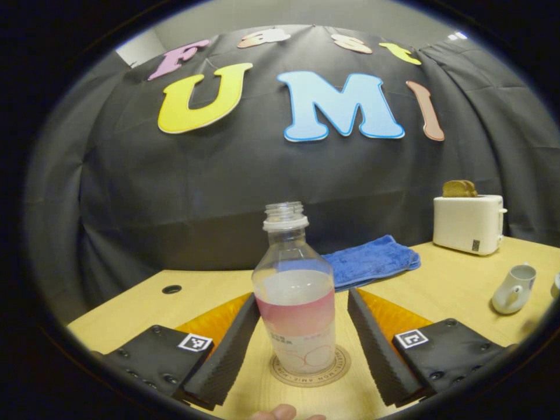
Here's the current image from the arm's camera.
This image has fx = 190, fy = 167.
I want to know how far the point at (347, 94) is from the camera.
Approximately 469 mm.
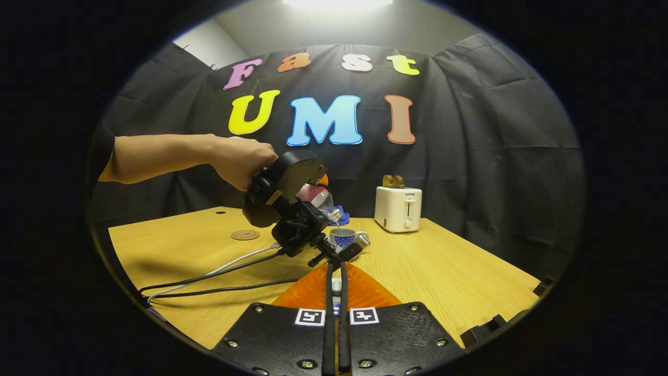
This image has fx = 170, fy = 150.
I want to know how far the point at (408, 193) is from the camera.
Approximately 500 mm.
